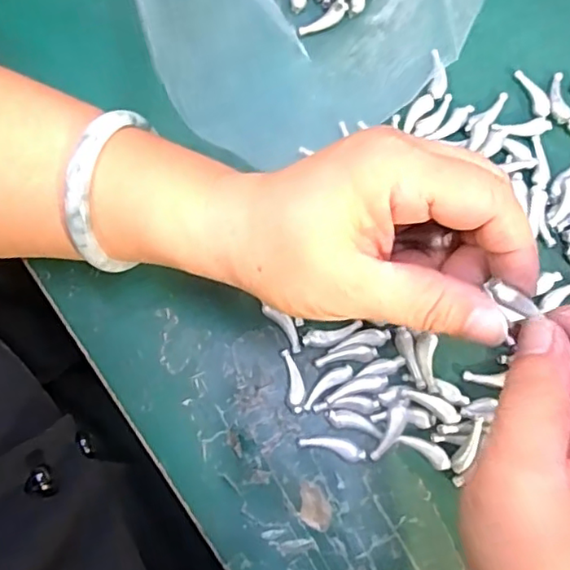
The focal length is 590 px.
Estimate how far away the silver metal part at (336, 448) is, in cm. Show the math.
Edge pixels: (299, 439), (365, 459)
True span: about 3.2 cm
Span in the image = sqrt((365 - 299)^2 + (459 - 439)^2) = 69 px
Distance from the camera = focal length * true span / span in the image = 590 * 3.2 / 69 = 27.4 cm
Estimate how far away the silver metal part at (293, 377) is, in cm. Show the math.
Edge pixels: (288, 349), (296, 413)
True span: about 3.0 cm
Span in the image = sqrt((296 - 288)^2 + (413 - 349)^2) = 64 px
Distance from the camera = focal length * true span / span in the image = 590 * 3.0 / 64 = 27.7 cm
